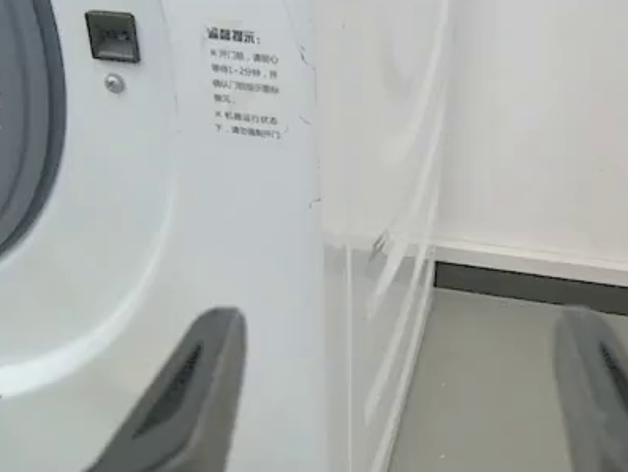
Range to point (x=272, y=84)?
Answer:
Around 331 millimeters.
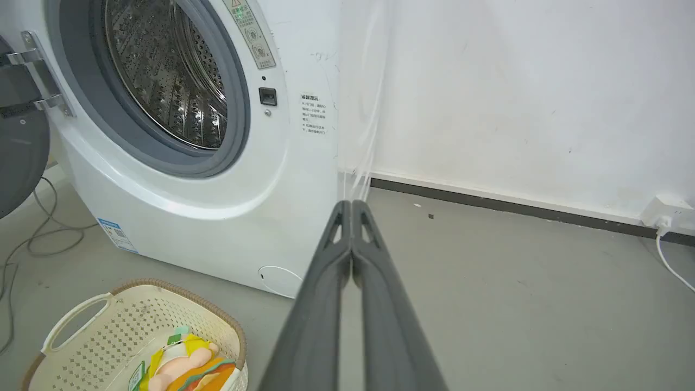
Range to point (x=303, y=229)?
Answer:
Around 452 millimeters.
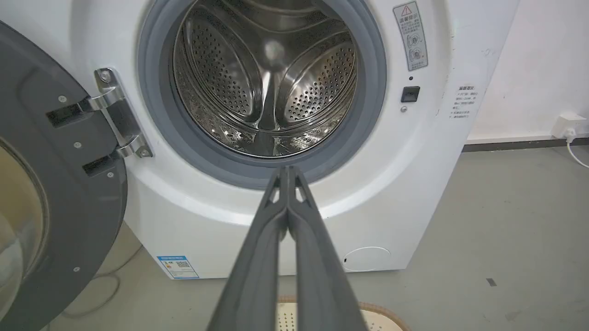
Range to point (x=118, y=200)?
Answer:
Around 329 millimeters.
